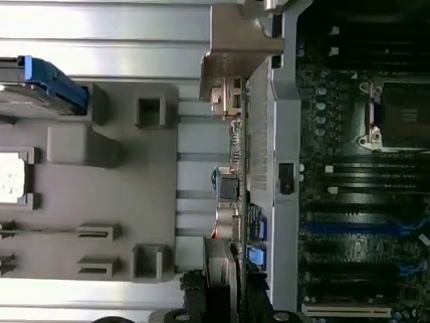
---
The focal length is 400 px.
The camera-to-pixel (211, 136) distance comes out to 41 centimeters.
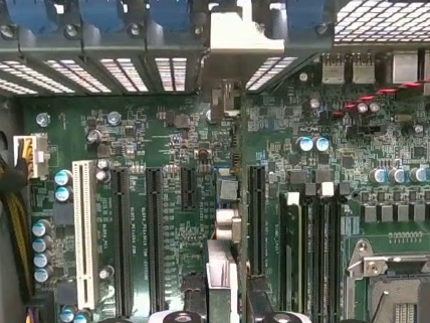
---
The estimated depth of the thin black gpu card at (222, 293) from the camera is 13 centimeters.
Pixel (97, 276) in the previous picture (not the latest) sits 38 centimeters from the camera.
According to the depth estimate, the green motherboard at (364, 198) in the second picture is 24 centimeters from the camera.
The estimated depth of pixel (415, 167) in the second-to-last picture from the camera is 40 centimeters.
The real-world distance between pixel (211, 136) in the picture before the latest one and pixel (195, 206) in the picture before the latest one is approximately 8 centimeters.
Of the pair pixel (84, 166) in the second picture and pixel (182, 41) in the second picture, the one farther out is pixel (84, 166) in the second picture.
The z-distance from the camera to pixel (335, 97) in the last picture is 24 centimeters.
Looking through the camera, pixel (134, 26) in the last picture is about 13 centimeters away.
